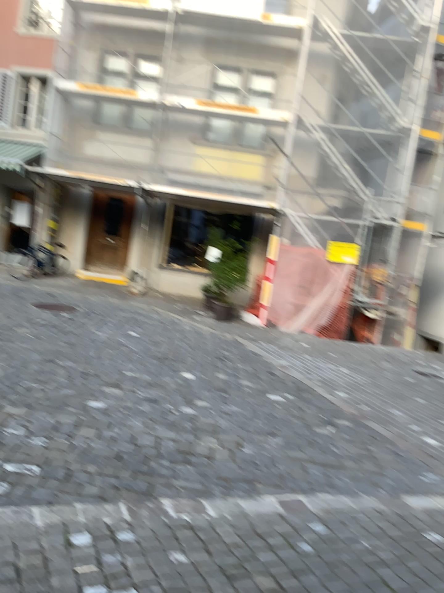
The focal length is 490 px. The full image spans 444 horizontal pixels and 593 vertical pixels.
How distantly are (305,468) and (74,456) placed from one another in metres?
1.65

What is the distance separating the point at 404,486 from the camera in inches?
140

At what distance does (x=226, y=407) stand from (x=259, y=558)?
2274 millimetres

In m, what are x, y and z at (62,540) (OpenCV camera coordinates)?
(-0.74, 1.16, 2.28)

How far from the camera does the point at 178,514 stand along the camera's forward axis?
8.76ft

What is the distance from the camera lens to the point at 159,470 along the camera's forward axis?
3.16m

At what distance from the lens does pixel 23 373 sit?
179 inches

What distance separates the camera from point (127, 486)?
2879 millimetres

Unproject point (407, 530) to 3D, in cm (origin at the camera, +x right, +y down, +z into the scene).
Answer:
(110, 143, 291)

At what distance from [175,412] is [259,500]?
1460 mm

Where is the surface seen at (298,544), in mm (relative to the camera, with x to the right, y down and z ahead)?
(408, 1342, 2592)

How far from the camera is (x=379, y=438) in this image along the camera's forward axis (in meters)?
4.55

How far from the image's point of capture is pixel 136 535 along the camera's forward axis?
94.9 inches

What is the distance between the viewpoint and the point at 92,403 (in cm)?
412

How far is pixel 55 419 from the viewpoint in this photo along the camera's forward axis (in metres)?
3.66
